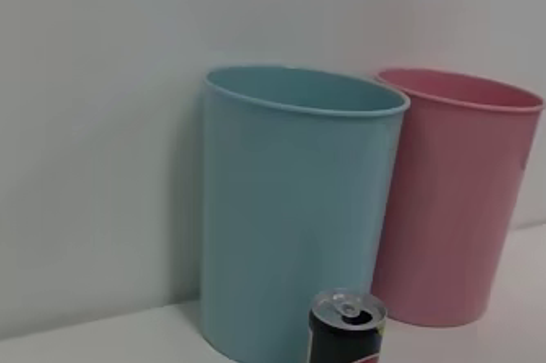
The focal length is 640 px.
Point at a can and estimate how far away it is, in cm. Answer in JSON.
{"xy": [344, 340], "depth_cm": 42.2}
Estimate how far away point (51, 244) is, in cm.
52.2
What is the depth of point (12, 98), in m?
0.463
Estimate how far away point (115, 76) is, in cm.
49.8
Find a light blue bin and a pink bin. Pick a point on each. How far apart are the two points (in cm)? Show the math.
Light blue bin: at (293, 187), depth ≈ 46.8 cm
Pink bin: at (461, 159), depth ≈ 55.7 cm
Gap across the image ≈ 14.1 cm
Depth gap = 55.7 - 46.8 = 8.9 cm
Straight-line distance = sqrt(gap across the image^2 + depth gap^2) = sqrt(14.1^2 + 8.9^2) = 16.7 cm
